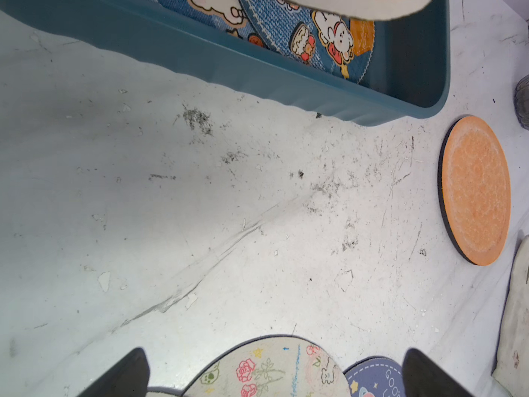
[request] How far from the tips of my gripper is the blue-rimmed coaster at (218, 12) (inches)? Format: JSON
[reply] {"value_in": 8.1}
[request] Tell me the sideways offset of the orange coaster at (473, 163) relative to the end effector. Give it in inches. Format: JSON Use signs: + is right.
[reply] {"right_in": 11.7}
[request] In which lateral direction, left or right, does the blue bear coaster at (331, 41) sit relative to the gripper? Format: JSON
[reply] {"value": "right"}
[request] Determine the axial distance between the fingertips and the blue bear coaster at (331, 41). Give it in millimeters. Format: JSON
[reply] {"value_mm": 217}
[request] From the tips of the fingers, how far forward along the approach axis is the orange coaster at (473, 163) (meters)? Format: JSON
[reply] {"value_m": 0.320}
